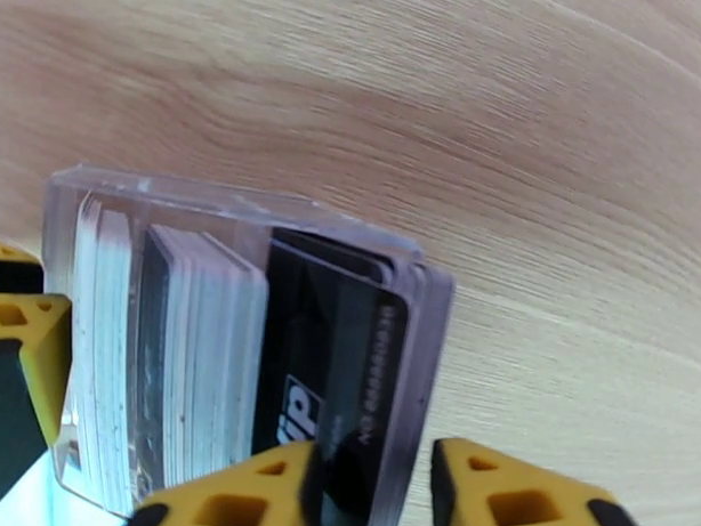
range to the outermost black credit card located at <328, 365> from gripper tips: 2 cm
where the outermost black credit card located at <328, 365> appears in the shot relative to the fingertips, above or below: above
